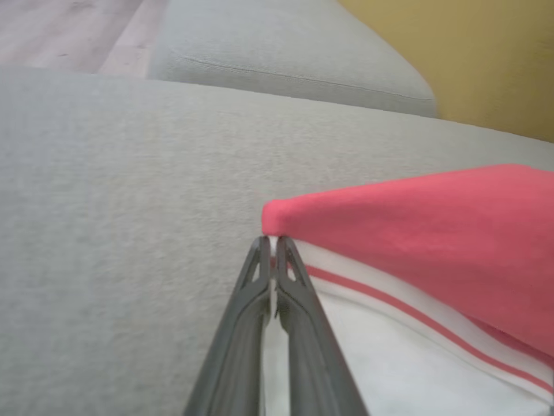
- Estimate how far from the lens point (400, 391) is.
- 11.5 cm
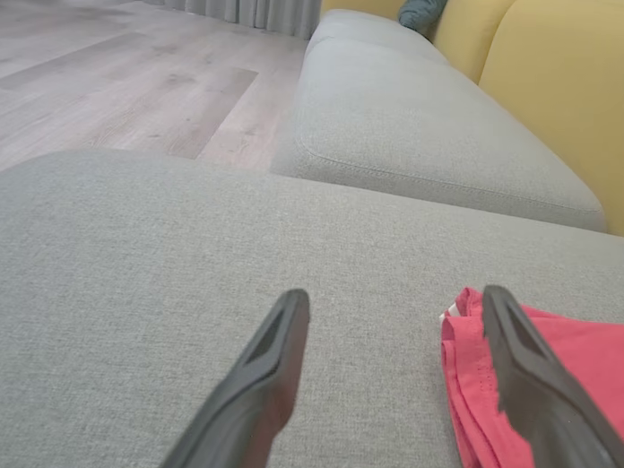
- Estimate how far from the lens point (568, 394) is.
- 6.6 cm
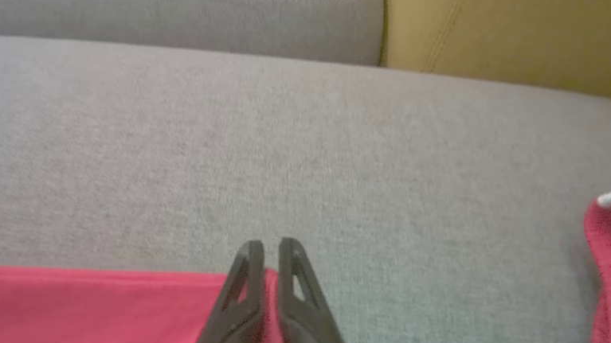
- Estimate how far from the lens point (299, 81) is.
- 25.0 cm
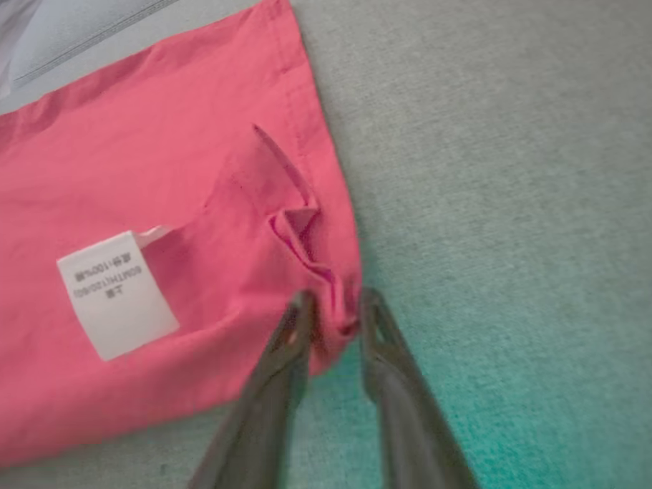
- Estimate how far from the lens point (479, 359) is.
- 10.7 cm
